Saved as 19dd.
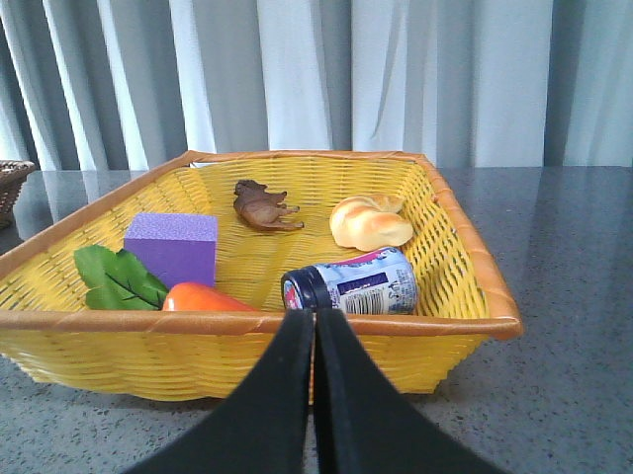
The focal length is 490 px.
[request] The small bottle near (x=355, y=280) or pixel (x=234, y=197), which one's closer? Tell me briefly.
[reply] Should be the small bottle near (x=355, y=280).
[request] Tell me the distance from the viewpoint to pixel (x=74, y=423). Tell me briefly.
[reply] 27.3cm.
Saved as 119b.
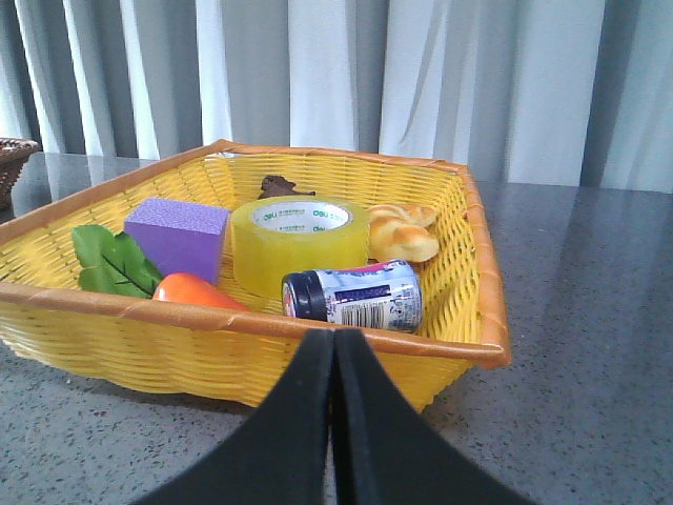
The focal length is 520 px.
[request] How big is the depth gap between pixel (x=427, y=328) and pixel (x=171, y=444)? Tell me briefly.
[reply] Depth difference is 6.9cm.
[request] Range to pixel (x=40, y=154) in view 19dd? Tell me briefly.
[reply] Approximately 81.5cm.
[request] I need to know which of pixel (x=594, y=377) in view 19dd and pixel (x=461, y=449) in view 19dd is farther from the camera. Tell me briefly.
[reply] Pixel (x=594, y=377) in view 19dd, by depth.
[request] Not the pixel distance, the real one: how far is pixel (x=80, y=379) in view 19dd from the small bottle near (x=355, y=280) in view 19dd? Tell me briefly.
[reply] That's roughly 16.3cm.
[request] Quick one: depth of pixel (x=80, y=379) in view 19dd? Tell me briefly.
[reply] Somewhere near 25.6cm.
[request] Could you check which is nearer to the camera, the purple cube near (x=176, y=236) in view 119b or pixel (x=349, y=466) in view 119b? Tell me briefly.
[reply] I'd say pixel (x=349, y=466) in view 119b.
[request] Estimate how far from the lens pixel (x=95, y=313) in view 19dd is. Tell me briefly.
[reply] The depth is 21.9cm.
